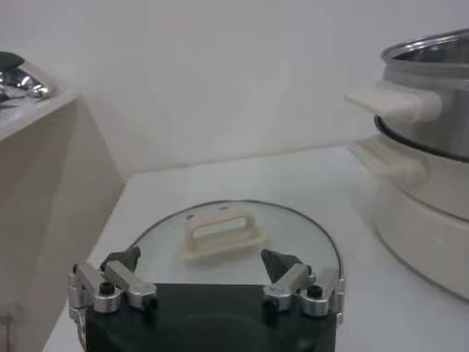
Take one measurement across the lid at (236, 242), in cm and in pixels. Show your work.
True size ≈ 27.8 cm
Endpoints: (135, 242), (333, 242)
Size in pixels = 333 - 135 = 198 px
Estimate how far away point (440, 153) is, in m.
0.27
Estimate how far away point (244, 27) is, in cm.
58.0
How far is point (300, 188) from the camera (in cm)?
53.7
